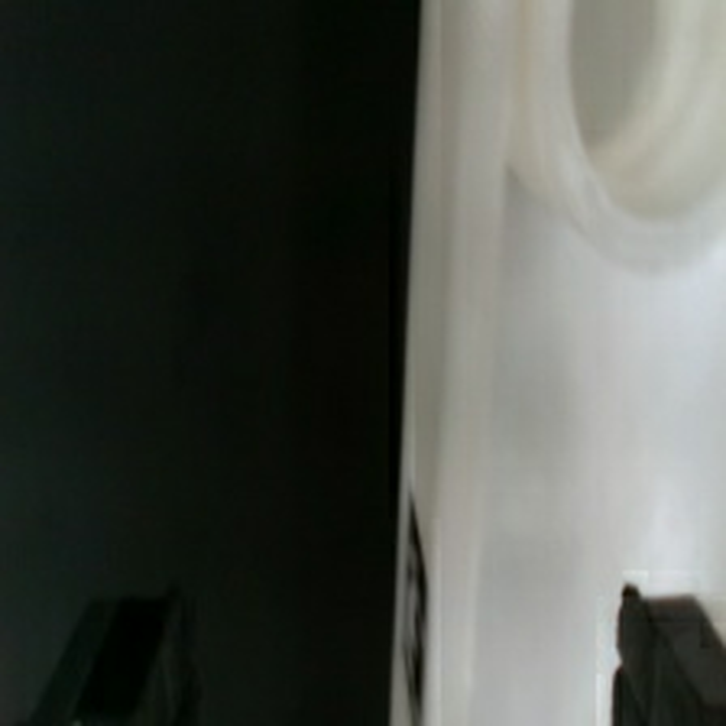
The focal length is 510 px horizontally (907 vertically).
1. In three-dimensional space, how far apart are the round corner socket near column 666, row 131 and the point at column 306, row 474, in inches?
roughly 3.0 inches
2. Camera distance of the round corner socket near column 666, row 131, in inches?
roughly 3.7 inches
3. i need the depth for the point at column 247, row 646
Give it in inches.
roughly 4.4 inches
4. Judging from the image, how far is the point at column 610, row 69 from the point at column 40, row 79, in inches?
roughly 3.9 inches
